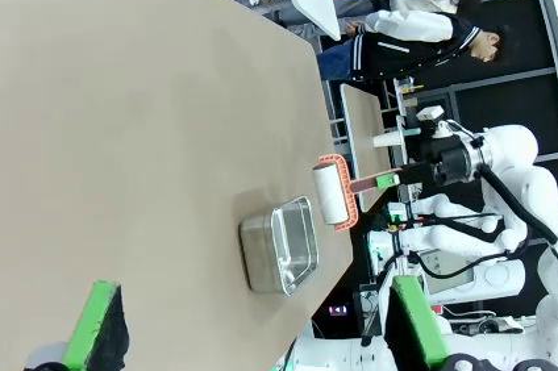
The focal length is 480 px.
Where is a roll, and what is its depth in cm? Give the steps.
Location: (325, 174)
Edges: (324, 163), (337, 222)
Size in the image = √((337 - 324)² + (222 - 163)²) = 60 px
Actual size ≈ 10.5 cm
Depth = focal length · actual size / size in the image = 480 · 10.5 / 60 = 84.0 cm
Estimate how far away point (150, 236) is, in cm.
47.4
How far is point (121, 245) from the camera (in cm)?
43.1
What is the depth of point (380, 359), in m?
1.028
